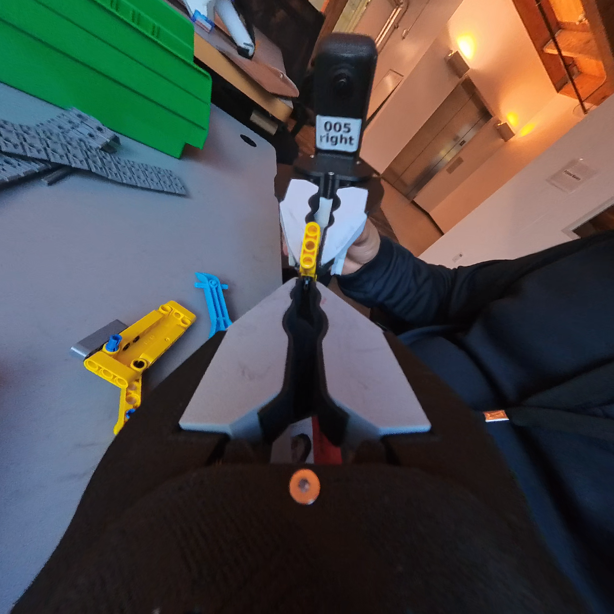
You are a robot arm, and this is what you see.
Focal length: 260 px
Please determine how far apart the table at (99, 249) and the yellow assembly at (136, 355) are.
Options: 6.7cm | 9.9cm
9.9cm
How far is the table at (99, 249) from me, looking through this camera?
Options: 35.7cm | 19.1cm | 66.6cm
19.1cm
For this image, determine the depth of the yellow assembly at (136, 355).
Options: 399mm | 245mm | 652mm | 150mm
150mm
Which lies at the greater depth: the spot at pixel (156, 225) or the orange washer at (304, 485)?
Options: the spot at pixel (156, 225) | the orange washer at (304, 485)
the spot at pixel (156, 225)
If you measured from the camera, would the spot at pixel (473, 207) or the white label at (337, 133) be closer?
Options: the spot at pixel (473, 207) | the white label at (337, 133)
the white label at (337, 133)
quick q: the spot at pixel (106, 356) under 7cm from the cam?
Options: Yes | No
No
